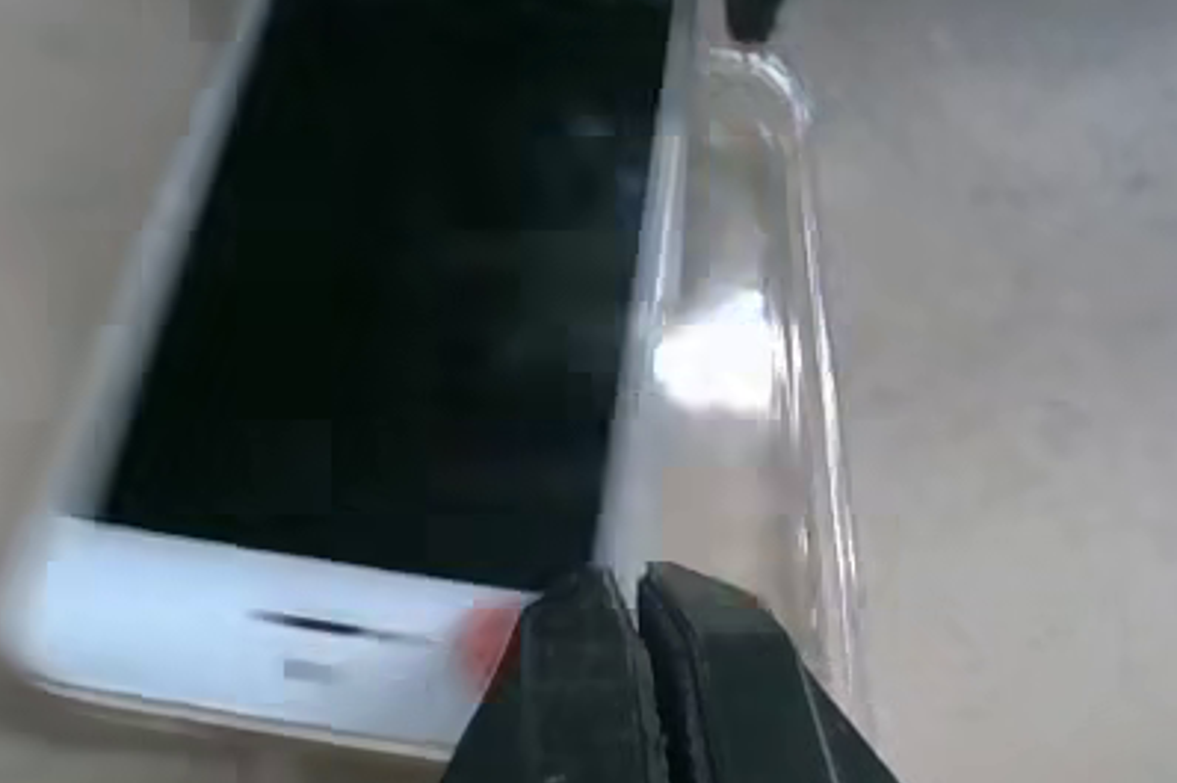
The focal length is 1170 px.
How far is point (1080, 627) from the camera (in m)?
0.128
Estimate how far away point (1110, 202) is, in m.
0.160
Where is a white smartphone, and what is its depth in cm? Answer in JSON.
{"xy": [347, 444], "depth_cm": 11.7}
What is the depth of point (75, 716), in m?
0.112
